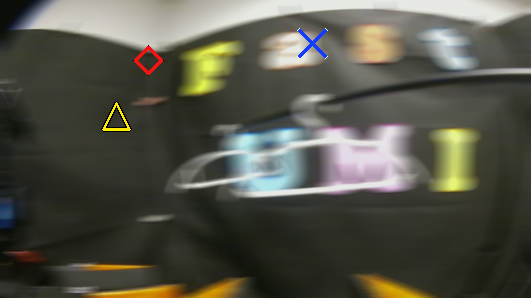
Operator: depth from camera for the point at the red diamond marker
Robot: I'd estimate 119.2cm.
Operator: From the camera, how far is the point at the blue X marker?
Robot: Around 95.2cm.
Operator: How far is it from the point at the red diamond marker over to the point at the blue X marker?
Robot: That's roughly 98.4cm.
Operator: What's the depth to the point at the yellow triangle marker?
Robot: Looks like 99.5cm.
